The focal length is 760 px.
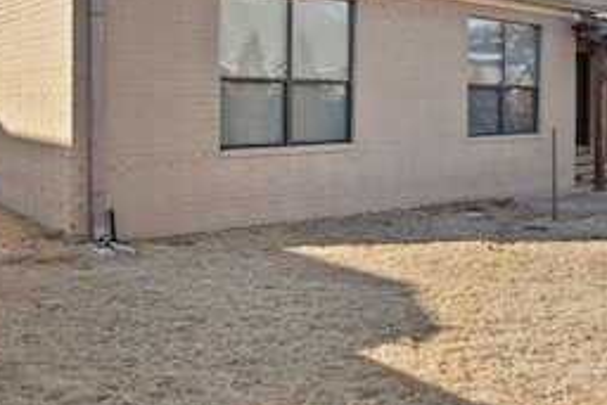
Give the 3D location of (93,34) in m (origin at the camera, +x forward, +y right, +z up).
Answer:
(7.41, -1.88, 1.57)

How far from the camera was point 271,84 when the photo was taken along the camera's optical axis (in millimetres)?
8671

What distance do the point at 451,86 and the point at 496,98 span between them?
1063mm

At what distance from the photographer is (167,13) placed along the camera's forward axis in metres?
7.87

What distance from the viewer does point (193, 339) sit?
16.6ft

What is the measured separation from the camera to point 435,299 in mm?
5737

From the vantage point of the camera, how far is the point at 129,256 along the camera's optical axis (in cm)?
731

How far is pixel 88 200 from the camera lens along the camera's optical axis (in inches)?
304

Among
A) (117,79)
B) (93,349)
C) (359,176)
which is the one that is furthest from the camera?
(359,176)

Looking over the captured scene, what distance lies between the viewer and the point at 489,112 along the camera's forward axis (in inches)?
431

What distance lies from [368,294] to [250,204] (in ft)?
9.68

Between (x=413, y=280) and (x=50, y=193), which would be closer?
(x=413, y=280)

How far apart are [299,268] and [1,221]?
377 centimetres

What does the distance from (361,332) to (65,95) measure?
13.5 feet

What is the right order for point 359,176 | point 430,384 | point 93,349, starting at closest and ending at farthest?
point 430,384, point 93,349, point 359,176

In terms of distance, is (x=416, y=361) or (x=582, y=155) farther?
(x=582, y=155)

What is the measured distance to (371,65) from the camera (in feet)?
30.7

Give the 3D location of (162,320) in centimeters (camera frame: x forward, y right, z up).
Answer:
(548, -89, -76)

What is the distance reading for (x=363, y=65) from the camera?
927cm

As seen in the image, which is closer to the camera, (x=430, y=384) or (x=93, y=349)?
(x=430, y=384)

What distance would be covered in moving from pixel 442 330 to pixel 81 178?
412 cm

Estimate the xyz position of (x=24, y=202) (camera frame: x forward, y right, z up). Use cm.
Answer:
(907, -292, 5)

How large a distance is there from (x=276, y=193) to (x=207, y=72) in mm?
1566
